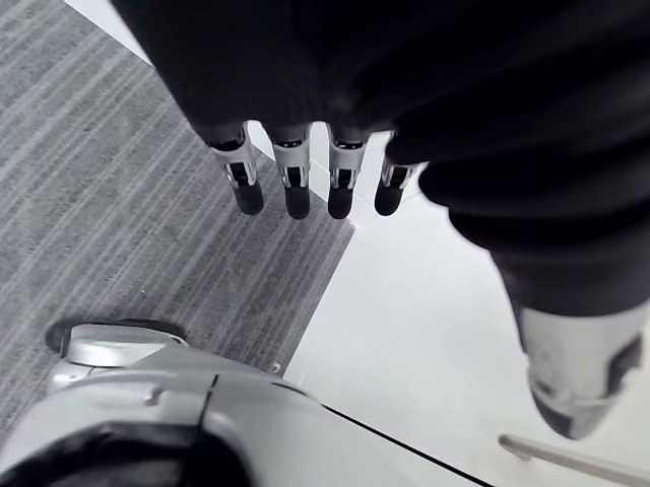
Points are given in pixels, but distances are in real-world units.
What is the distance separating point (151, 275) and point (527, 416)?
614mm

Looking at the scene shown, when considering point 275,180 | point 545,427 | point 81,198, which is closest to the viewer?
point 545,427

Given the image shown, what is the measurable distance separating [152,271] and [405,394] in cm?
50.6

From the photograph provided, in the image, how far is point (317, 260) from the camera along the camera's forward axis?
0.736m

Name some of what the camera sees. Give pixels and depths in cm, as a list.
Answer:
- grey floor [102, 202]: 56.9 cm

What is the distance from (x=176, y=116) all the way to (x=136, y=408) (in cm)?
62.1

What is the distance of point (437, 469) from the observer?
0.273 m

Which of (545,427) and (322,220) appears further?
(322,220)

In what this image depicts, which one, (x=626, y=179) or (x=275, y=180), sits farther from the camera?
(x=275, y=180)

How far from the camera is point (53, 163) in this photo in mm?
547

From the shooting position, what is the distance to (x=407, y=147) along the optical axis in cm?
6.6

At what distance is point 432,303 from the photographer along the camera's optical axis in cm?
40.8

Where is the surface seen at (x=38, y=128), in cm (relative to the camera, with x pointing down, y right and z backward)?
(-21.9, -53.6, -54.7)

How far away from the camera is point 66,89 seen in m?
0.575

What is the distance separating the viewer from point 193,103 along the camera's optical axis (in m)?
0.071

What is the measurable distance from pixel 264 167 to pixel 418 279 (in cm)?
45.3

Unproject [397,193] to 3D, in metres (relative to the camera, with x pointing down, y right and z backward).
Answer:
(-0.031, 0.034, -0.166)

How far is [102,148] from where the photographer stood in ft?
1.914
